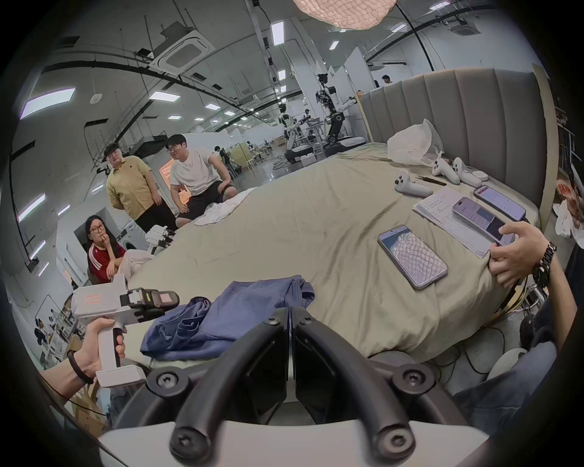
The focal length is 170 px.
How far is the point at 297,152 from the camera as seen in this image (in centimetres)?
380.4

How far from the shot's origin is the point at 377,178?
0.558 meters

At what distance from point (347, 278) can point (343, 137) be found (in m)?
3.040

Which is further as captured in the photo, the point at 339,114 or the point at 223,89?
the point at 223,89

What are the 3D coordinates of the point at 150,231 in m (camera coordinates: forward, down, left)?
(1.020, -0.021, 1.074)

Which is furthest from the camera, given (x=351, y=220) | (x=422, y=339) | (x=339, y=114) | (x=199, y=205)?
(x=339, y=114)

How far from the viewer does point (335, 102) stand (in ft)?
6.706

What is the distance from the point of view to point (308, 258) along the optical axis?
38.1cm

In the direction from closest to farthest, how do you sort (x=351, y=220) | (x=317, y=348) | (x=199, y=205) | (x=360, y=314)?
(x=317, y=348), (x=360, y=314), (x=351, y=220), (x=199, y=205)

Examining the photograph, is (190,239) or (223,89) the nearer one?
(190,239)

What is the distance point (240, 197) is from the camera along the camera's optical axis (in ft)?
3.564

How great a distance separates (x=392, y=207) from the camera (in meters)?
0.398

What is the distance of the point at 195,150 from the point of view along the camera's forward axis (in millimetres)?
1487

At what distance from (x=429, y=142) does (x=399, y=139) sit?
13.7 cm

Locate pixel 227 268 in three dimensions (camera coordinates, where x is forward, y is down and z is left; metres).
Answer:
(0.476, 0.101, 0.189)

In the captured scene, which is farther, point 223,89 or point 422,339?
point 223,89

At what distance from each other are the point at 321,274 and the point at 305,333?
26.0 centimetres

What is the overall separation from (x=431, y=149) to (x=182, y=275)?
1.054 m

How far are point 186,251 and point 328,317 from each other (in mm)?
762

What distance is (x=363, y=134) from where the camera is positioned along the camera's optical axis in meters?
3.234

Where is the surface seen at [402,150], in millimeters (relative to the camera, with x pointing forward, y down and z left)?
(551, -335, -441)

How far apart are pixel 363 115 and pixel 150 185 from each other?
7.019ft

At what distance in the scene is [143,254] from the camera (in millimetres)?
1107
